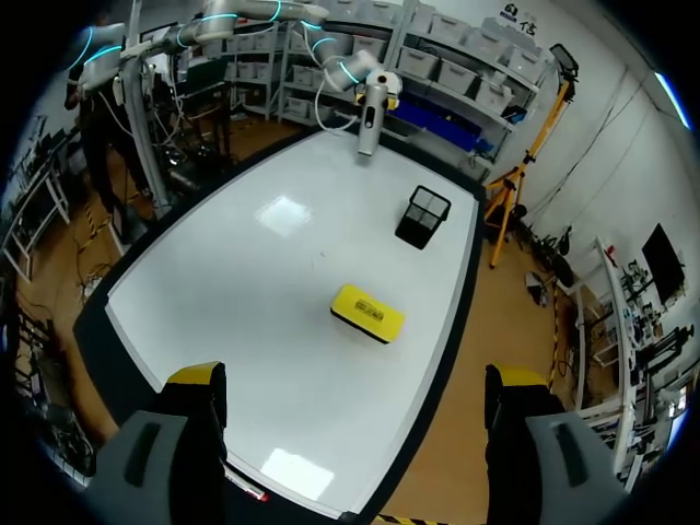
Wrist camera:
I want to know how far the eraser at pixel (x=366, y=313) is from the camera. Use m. 0.345 meters.
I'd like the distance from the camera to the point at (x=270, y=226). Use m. 0.431 meters.
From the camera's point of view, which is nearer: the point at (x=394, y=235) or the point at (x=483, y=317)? The point at (x=394, y=235).
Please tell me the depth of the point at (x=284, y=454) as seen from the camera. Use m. 0.225 meters.
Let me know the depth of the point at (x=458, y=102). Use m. 1.595 meters.
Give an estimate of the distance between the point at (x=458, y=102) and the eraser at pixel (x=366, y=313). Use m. 2.260 meters.
